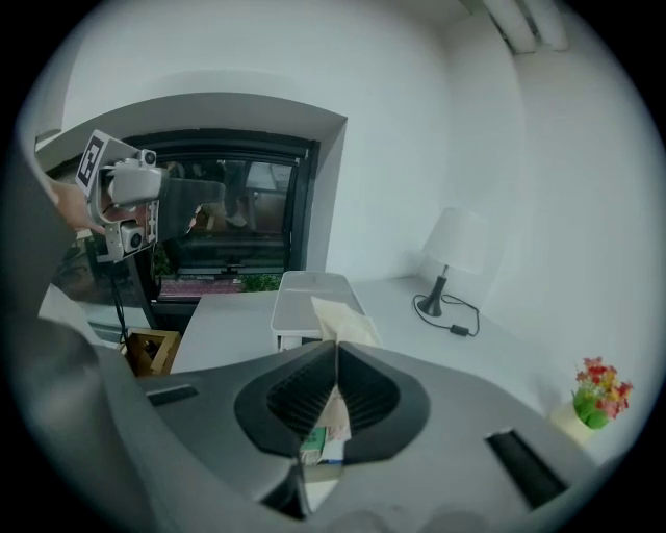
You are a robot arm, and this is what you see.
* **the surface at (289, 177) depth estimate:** 731 mm.
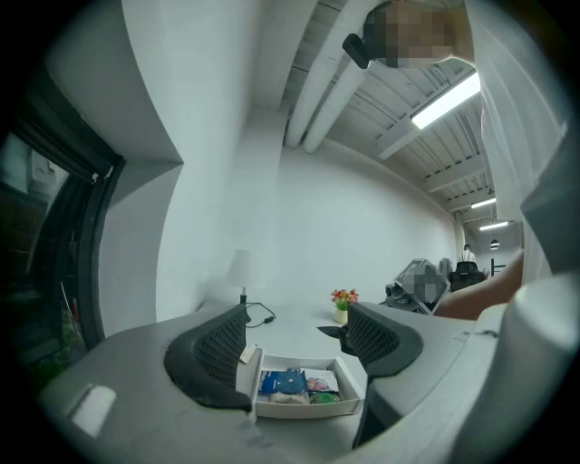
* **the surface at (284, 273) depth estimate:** 1158 mm.
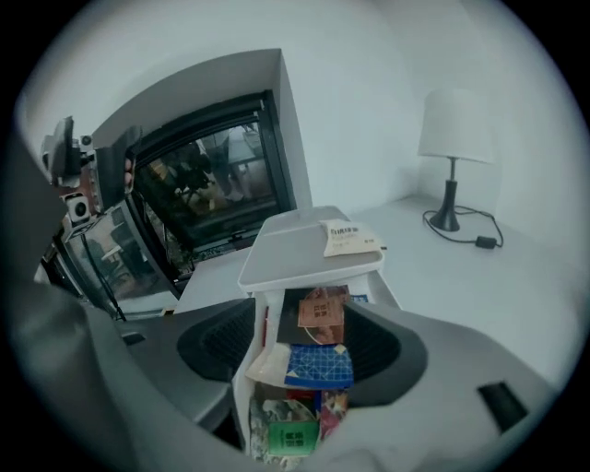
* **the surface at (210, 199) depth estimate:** 807 mm.
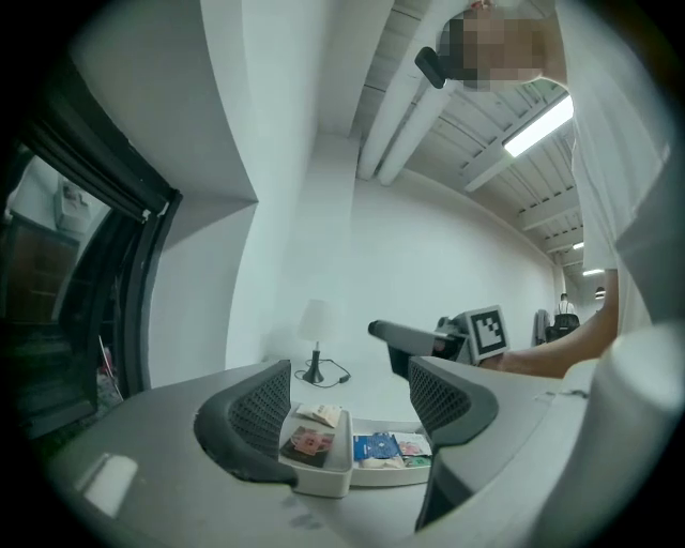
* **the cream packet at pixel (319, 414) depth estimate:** 302 mm.
